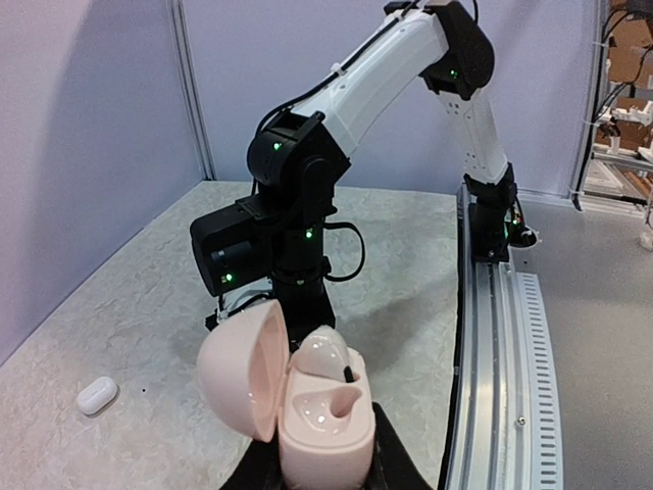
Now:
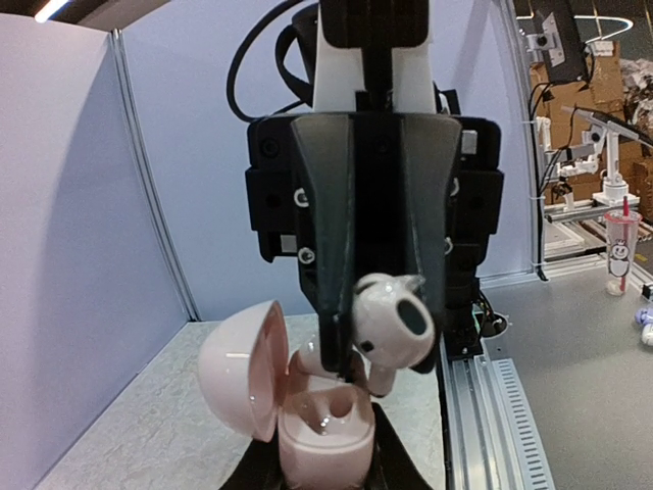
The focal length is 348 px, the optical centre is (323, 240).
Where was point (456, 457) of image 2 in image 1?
[467, 365]
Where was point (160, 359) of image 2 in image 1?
[168, 215]
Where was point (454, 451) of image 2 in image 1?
[466, 356]
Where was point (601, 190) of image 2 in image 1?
[648, 146]
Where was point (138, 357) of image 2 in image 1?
[145, 211]
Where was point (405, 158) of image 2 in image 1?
moved
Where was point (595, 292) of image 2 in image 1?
[627, 238]
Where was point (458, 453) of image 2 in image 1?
[469, 361]
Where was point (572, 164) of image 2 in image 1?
[627, 109]
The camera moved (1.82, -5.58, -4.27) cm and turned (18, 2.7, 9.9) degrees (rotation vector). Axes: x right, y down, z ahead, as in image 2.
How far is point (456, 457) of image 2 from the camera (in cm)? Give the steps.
Match in image 1: (467, 365)
Lens distortion: too large to triangulate
Depth by eye ≈ 38.5 cm
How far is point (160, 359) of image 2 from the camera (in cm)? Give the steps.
Match in image 1: (168, 215)
Lens distortion: too large to triangulate
Depth by eye ≈ 80.1 cm
